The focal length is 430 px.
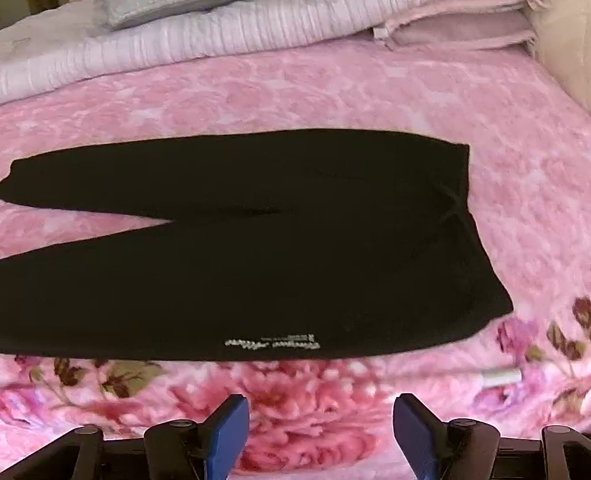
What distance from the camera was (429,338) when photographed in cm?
45.7

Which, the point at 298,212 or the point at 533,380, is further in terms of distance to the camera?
the point at 298,212

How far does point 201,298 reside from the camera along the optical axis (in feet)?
1.682

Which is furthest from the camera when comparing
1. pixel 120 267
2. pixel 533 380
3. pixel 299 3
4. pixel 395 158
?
pixel 299 3

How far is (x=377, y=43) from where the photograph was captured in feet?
3.252

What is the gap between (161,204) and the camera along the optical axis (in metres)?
0.648

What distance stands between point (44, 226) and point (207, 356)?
41.5 cm

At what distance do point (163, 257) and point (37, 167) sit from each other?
17.89 inches

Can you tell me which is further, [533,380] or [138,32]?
[138,32]

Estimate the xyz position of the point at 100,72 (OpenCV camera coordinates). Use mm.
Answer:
(-516, -459, 1001)

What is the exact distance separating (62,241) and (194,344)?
324 millimetres

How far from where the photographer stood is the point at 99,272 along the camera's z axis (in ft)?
1.817

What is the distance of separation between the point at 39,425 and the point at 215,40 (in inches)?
34.72

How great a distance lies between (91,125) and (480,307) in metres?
0.842

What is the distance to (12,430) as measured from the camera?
453 millimetres

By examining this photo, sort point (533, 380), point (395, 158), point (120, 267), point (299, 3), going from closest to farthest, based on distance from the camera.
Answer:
point (533, 380), point (120, 267), point (395, 158), point (299, 3)

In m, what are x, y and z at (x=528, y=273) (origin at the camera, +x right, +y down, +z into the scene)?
(0.309, 0.037, 0.513)

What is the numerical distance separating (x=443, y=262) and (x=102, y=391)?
446 millimetres

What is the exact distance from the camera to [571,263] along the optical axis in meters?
0.519

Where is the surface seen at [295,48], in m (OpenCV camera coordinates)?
(-0.005, -0.473, 0.987)

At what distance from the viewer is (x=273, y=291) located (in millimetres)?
511

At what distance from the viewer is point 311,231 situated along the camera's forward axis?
0.571m
